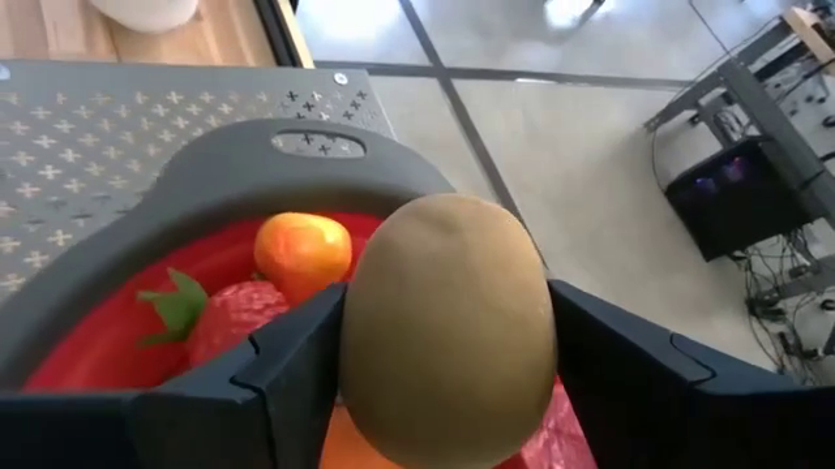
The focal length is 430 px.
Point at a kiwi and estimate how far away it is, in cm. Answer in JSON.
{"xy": [448, 331], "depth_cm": 8.1}
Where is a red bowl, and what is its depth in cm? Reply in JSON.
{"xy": [78, 352], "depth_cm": 11.1}
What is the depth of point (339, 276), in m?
0.14
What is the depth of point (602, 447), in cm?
8.1
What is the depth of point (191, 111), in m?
0.23
